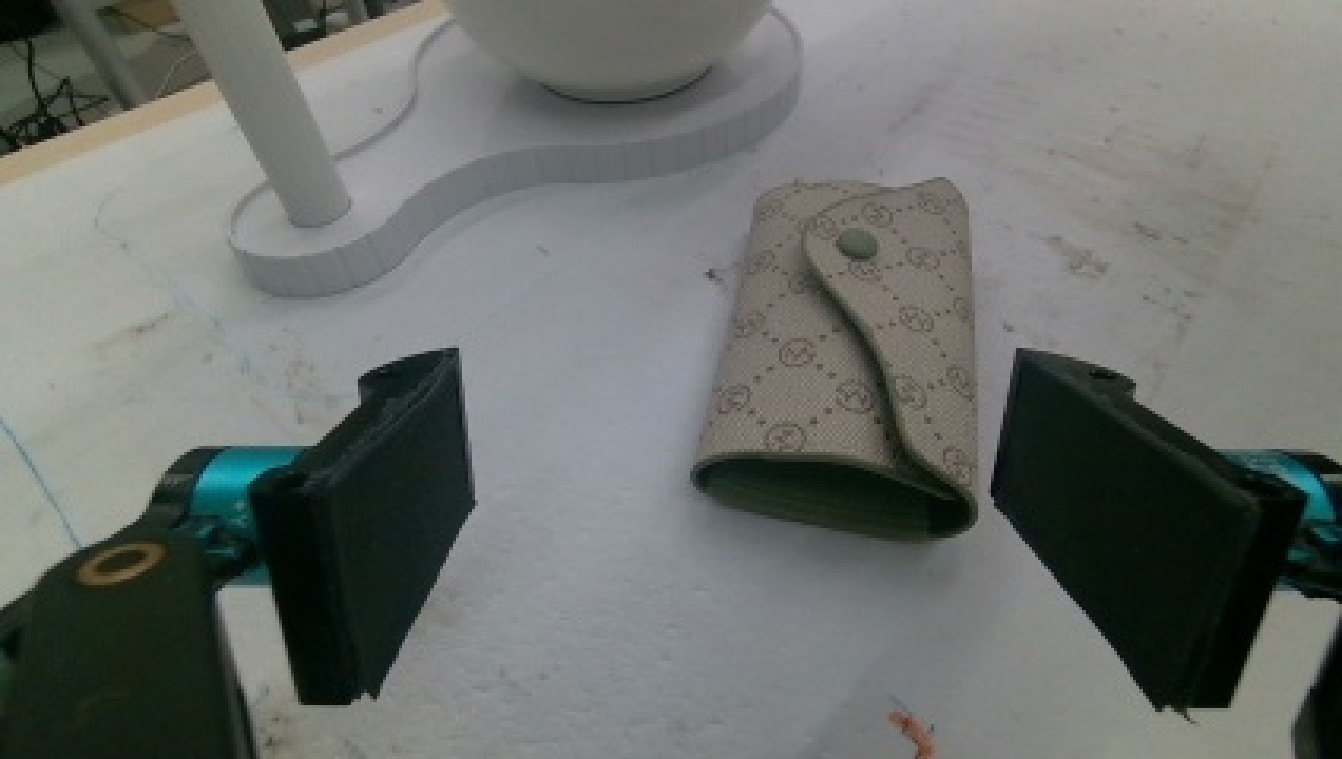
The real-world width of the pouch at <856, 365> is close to 6.0cm.
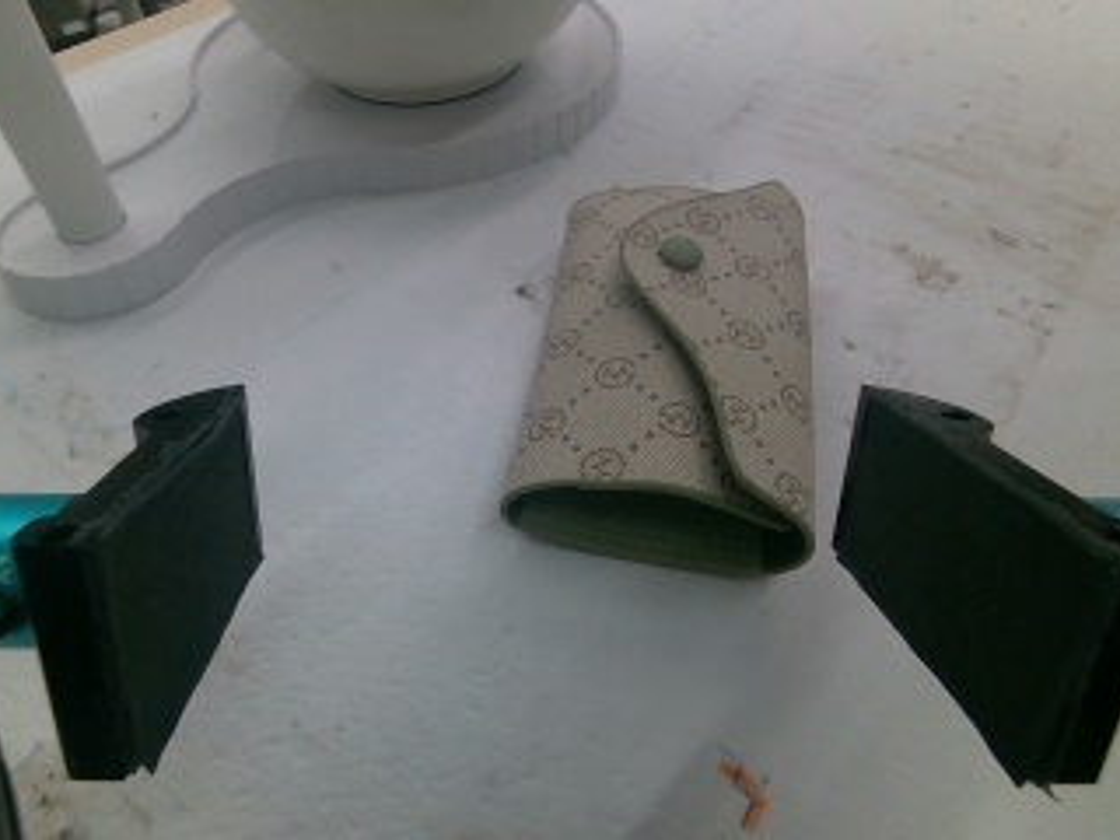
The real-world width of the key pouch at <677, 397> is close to 5.9cm.
